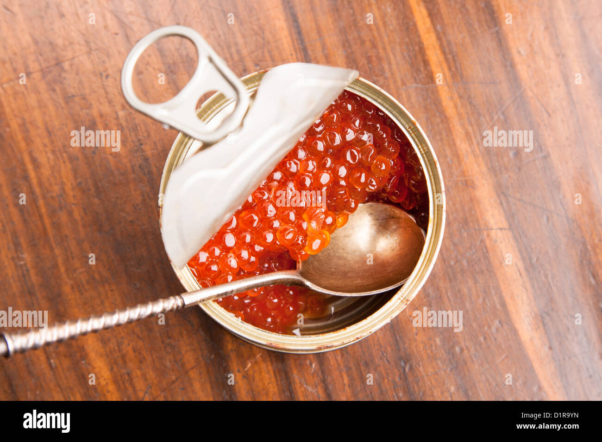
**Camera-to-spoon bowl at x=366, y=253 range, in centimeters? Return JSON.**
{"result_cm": 21.6}

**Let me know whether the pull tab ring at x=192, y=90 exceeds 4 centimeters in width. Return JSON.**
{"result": false}

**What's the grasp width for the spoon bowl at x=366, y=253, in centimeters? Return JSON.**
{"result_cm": 2.7}

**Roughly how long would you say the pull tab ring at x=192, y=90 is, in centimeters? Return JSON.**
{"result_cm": 3.3}

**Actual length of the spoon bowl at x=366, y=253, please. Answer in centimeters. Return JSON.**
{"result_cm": 4.2}

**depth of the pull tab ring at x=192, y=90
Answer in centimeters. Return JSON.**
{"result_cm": 16.2}

